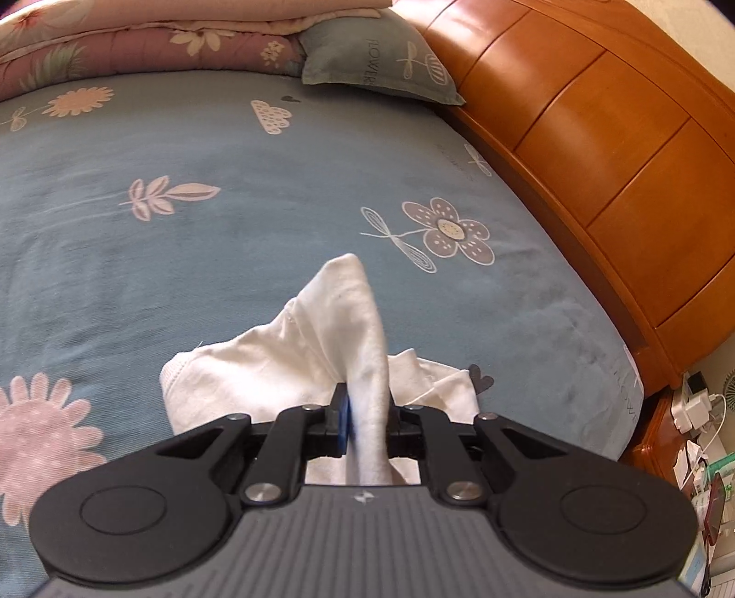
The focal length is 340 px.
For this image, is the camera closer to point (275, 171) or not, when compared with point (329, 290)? no
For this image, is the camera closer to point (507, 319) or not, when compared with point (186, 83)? yes
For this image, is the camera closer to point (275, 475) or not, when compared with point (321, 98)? yes
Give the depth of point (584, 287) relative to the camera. 598 mm
